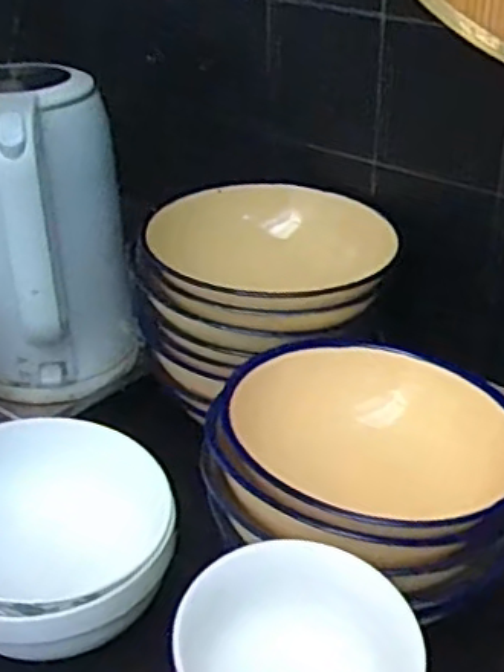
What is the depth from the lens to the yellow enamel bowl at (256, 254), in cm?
64.8
